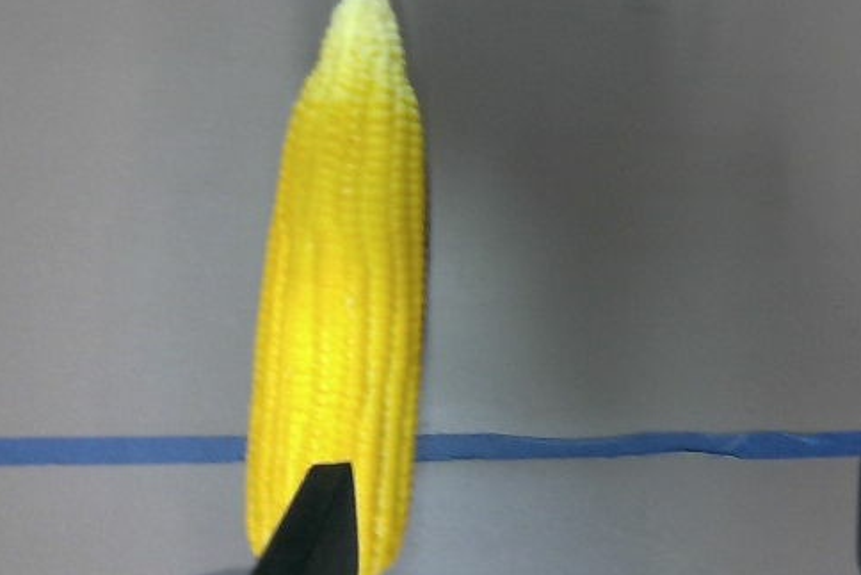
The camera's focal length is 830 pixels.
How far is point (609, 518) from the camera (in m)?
0.321
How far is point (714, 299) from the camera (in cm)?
30.9
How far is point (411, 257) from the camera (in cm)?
26.6
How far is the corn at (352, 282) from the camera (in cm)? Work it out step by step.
Physical size ≈ 5.0 cm
Edges: (263, 275), (423, 288)
Apparent size = √((423 − 263)² + (288 − 275)²) = 161 px
Distance = focal length × physical size ÷ apparent size = 830 × 5.0 ÷ 161 = 25.8 cm
